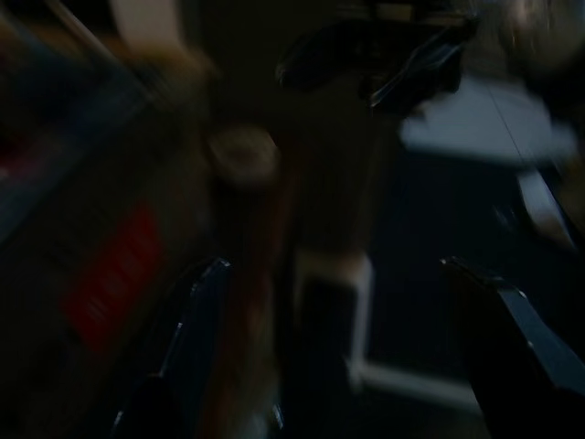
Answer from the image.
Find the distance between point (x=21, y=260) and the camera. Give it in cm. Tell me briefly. Measured from the camera, point (x=21, y=260) is 18 centimeters away.
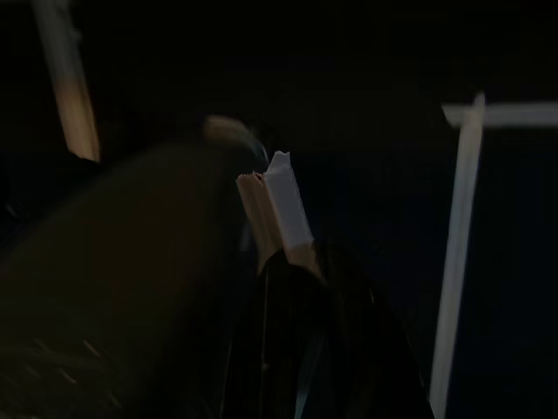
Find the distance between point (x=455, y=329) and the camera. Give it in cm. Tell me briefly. Measured from the camera, point (x=455, y=329) is 57 centimeters away.
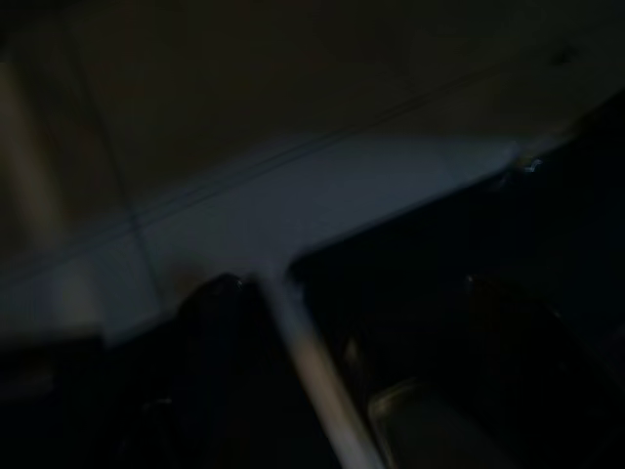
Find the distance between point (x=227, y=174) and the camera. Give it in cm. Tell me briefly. Measured from the camera, point (x=227, y=174) is 86 centimeters away.
